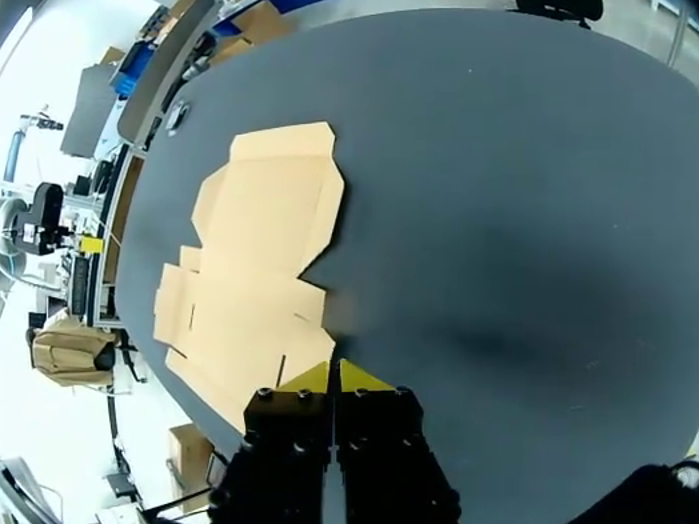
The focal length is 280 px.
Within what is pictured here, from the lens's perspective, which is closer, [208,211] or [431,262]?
[431,262]

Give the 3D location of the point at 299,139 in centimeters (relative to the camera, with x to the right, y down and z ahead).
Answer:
(-6.0, -15.0, 31.7)

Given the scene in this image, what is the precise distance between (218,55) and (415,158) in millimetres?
1794

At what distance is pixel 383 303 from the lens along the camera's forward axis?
24.2 centimetres

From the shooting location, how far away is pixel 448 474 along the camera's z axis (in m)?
0.185

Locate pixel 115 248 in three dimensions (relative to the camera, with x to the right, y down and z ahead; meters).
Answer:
(-1.229, -0.075, 1.101)

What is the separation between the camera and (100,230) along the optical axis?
3.166ft

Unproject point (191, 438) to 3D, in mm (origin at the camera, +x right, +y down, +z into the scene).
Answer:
(-724, 821, 962)

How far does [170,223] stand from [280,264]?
31.6cm

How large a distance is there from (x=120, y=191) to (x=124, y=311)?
0.900 m

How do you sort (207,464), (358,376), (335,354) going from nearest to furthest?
(358,376), (335,354), (207,464)

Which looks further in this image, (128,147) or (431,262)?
(128,147)

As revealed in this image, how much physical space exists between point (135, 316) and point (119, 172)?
3.202 ft

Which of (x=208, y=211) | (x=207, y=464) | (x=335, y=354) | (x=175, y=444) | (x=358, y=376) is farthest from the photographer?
(x=207, y=464)

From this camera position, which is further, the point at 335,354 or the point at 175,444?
the point at 175,444

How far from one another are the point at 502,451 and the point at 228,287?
14.04 inches

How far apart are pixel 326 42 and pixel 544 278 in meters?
0.425

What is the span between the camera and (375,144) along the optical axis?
26.8cm

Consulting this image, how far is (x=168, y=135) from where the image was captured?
555 mm

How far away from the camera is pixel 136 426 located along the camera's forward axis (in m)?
2.079

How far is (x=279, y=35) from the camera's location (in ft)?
4.434

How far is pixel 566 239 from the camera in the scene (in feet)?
0.573

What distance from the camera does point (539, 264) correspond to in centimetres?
18.4
